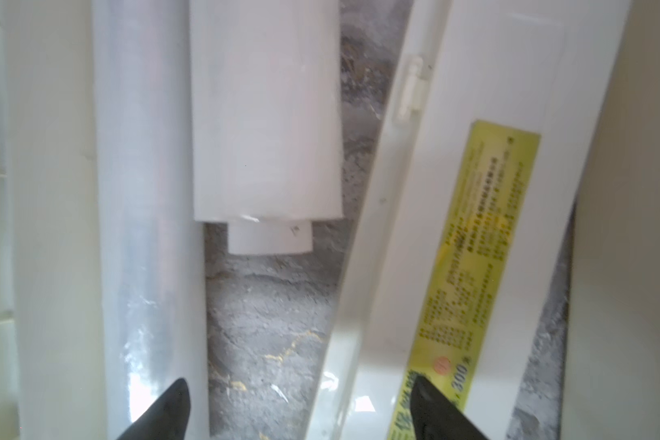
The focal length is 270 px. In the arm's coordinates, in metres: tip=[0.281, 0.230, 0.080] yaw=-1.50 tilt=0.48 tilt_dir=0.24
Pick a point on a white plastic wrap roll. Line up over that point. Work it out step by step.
White plastic wrap roll: pixel (265, 47)
Where the gripper would land: (315, 329)
Gap right in the picture ≈ -0.017 m
Gap up in the picture ≈ 0.124 m
Picture right, in the arm's axes = (cos(yaw), sin(yaw)) = (cos(-1.50), sin(-1.50)) = (0.071, -0.997)
Picture up, in the arm's axes = (-sin(yaw), cos(yaw)) = (0.997, 0.071)
Move = gap right × picture right + gap up × picture up = -0.017 × (0.071, -0.997) + 0.124 × (0.997, 0.071) = (0.122, 0.026) m
Goal = tip + move = (0.281, 0.230) + (0.122, 0.026) = (0.403, 0.256) m
Length of the move = √(0.122² + 0.026²) = 0.125 m
Already lined up (within 0.02 m)? 0.125 ≥ 0.02, so no
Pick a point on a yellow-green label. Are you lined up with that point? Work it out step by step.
Yellow-green label: pixel (500, 152)
Where the gripper would land: (315, 329)
Gap right in the picture ≈ 0.084 m
Gap up in the picture ≈ 0.087 m
Picture right, in the arm's axes = (cos(yaw), sin(yaw)) = (cos(-1.50), sin(-1.50)) = (0.071, -0.997)
Picture up, in the arm's axes = (-sin(yaw), cos(yaw)) = (0.997, 0.071)
Move = gap right × picture right + gap up × picture up = 0.084 × (0.071, -0.997) + 0.087 × (0.997, 0.071) = (0.093, -0.078) m
Goal = tip + move = (0.281, 0.230) + (0.093, -0.078) = (0.374, 0.152) m
Length of the move = √(0.093² + (-0.078)²) = 0.121 m
Lined up (within 0.02 m)? 0.121 ≥ 0.02, so no
